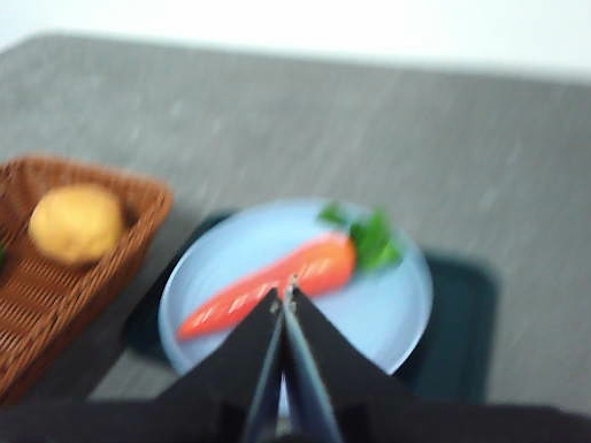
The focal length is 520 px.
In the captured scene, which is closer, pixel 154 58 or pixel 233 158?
pixel 233 158

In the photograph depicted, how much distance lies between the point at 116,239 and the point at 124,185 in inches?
2.18

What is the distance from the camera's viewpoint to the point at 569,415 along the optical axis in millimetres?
59

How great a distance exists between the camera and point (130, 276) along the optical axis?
0.431m

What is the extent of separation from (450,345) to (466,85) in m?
0.402

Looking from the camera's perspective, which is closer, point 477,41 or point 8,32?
point 477,41

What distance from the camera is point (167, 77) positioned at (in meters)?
0.751

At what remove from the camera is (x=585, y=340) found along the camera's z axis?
1.222 ft

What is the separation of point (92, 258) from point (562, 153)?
466 millimetres

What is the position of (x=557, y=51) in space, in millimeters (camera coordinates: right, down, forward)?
(326, -213, 649)

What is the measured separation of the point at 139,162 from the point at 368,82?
318 mm

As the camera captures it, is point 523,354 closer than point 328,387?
No

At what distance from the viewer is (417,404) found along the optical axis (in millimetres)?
59

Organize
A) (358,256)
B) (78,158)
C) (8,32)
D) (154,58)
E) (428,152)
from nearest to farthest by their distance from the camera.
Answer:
(358,256) → (428,152) → (78,158) → (154,58) → (8,32)

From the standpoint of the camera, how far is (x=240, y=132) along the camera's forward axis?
24.43 inches

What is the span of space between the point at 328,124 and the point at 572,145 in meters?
0.262

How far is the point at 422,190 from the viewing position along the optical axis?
51.1cm

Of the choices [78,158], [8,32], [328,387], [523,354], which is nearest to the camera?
[328,387]

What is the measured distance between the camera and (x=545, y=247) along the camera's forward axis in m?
0.442

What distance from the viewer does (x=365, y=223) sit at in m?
0.425

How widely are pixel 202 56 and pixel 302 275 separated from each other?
529mm

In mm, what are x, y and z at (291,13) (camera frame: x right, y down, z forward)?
(-6, -302, 742)

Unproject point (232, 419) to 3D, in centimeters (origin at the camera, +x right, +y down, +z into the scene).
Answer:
(-0.8, 2.6, 6.8)
